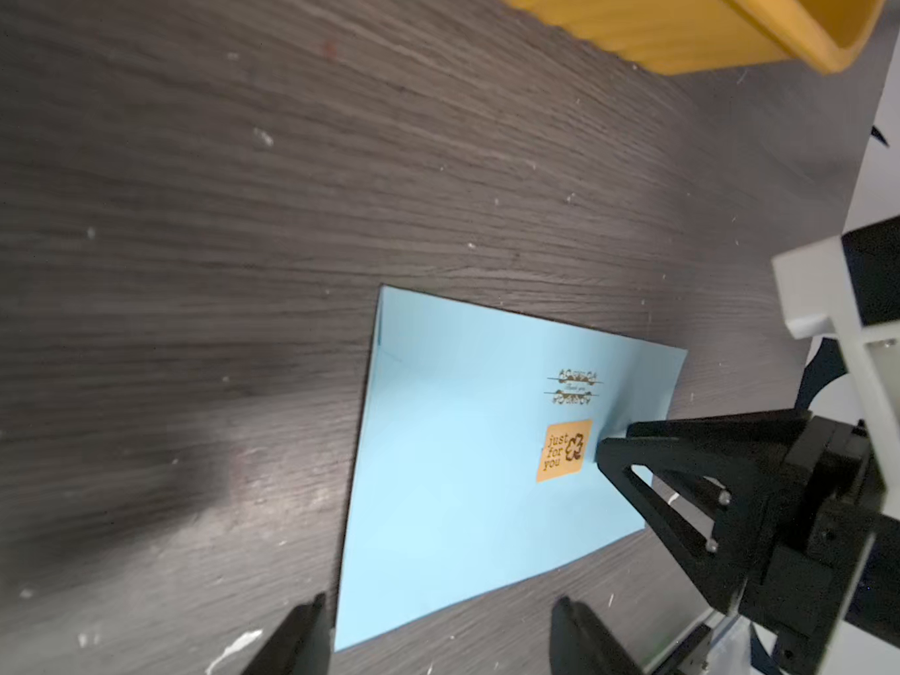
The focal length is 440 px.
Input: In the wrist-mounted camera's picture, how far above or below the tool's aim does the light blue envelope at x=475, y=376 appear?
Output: Should be 1.7 cm up.
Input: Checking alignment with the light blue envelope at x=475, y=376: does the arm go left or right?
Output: Right, as far as I can tell.
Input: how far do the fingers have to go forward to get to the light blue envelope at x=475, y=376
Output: 8.2 cm or so.
